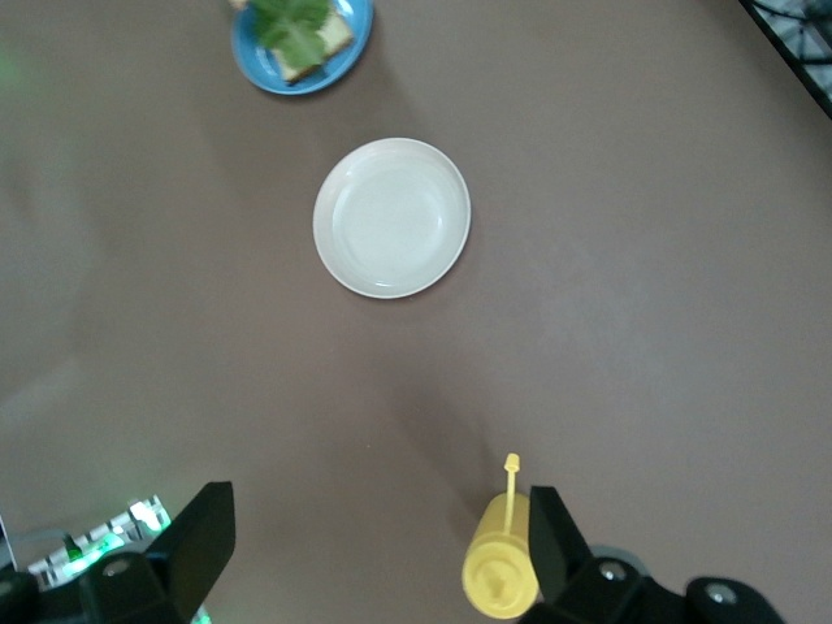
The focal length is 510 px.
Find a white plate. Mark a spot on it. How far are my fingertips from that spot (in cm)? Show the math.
Where the fingertips would meet: at (386, 497), depth ~ 16.4 cm
White plate: at (391, 221), depth ~ 63.0 cm
Ahead = object depth - fingertip depth = 63.0 - 16.4 = 46.6 cm
Right of the fingertips ~ -2.3 cm
Down from the fingertips ~ -17.5 cm
Straight-line distance = sqrt(ahead**2 + right**2 + down**2) = sqrt(46.6**2 + (-2.3)**2 + (-17.5)**2) = 49.8 cm
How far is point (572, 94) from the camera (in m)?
0.591
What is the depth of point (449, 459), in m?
0.589
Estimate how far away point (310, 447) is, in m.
0.635
